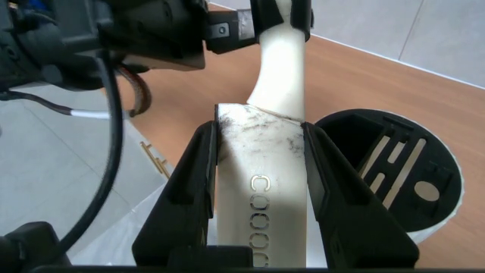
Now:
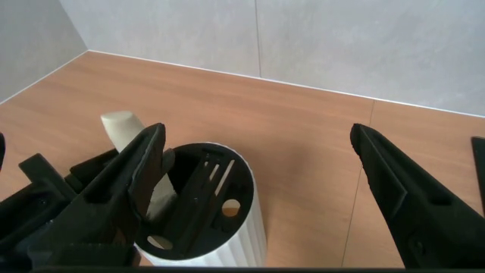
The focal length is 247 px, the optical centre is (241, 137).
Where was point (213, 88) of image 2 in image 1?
[339, 60]
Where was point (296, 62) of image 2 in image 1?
[462, 46]
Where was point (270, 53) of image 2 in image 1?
[427, 30]
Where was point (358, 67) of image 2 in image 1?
out of view
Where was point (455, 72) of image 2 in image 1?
out of view
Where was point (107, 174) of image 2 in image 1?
on the gripper
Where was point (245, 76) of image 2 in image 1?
[379, 54]
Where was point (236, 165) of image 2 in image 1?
[427, 145]
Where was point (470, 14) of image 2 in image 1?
out of view
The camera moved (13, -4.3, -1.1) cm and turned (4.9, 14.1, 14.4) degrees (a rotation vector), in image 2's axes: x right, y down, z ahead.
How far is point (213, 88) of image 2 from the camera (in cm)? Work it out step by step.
In image 1: (339, 60)
Lens distortion: small
With the camera's turn undone = (339, 60) rotated by (-4.9, -14.1, -14.4) degrees = (255, 73)
Disparity in x = 255 − 213 = 42 px
Pixels from centre = 255 − 241 = 14 px
Depth = (focal length × move right − pixels from centre × move ahead) / disparity = (247 × 13 − 14 × (-1.1)) / 42 = (3211 − (-15.4)) / 42 = 3226.4 / 42 = 76.8 cm
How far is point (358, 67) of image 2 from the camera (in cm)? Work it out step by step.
In image 1: out of view, so can't triangulate
Estimated depth ≈ 57.6 cm
